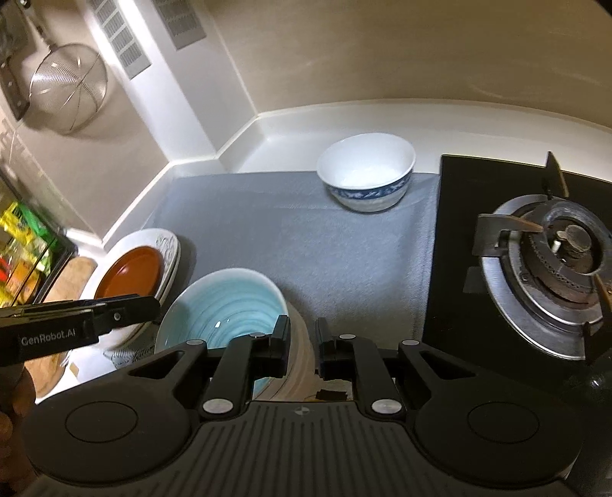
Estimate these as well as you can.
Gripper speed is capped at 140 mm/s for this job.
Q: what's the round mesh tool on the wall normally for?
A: Straining or scooping food out of liquid.
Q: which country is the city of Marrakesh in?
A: Marrakesh is in Morocco.
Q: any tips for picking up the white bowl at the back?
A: Pinch it gently by the rim and lift it straight up so it doesn't tip or chip.
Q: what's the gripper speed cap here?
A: It's capped at 140 mm/s.
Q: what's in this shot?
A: A black gripper over a kitchen counter with bowls and stacked dishes on the left, a white bowl on a grey mat, and a gas burner on the right.
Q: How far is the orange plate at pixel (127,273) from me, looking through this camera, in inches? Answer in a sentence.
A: It's 15.9 inches away.
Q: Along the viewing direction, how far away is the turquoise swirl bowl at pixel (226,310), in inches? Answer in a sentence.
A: The depth is 9.8 inches.
